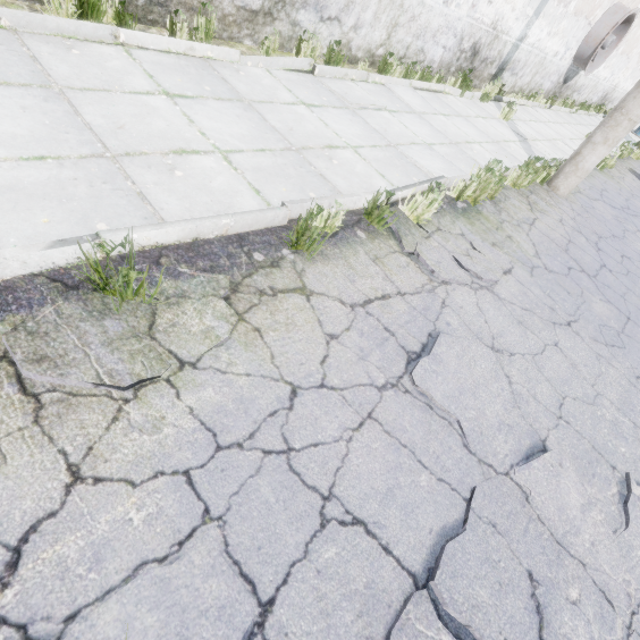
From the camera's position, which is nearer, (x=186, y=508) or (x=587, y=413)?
(x=186, y=508)

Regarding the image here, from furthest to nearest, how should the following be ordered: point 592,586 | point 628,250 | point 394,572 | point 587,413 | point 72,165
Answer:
point 628,250 → point 587,413 → point 72,165 → point 592,586 → point 394,572

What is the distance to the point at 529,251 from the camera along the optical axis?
5002 millimetres

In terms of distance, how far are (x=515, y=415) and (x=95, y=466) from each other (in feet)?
9.33

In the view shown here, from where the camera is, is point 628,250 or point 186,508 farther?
point 628,250

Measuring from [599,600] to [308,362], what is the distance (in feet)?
7.50

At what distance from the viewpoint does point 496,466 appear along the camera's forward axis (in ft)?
8.04

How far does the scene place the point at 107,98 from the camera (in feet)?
11.6

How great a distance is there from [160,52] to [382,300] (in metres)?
4.16

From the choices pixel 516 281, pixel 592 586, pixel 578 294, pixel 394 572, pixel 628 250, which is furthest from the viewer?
pixel 628 250

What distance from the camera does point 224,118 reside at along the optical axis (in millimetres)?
4118

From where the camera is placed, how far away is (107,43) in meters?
4.19

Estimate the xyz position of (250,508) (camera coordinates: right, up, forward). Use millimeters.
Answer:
(-338, -925, 1755)

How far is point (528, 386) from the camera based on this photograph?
123 inches

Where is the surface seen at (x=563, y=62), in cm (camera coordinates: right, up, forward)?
(938, 986, 1402)

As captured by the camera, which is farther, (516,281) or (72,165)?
(516,281)

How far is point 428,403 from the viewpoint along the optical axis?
2.59 m

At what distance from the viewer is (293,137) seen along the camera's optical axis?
446 cm

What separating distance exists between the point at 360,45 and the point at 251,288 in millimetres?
7047

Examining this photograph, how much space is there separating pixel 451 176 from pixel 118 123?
435cm

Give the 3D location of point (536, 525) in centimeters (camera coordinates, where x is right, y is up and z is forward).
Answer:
(140, -133, 225)

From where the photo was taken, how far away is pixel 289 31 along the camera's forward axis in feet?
20.3

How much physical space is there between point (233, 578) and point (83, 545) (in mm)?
617
